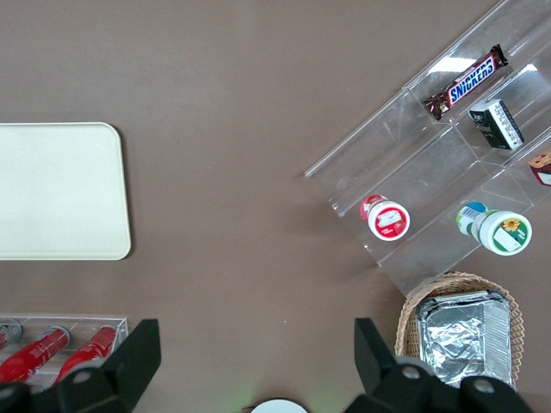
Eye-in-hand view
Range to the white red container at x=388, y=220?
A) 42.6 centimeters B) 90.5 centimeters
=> A)
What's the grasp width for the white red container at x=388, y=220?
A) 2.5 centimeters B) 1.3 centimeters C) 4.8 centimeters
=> C)
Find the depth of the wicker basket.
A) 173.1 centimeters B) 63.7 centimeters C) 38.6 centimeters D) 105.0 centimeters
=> B)
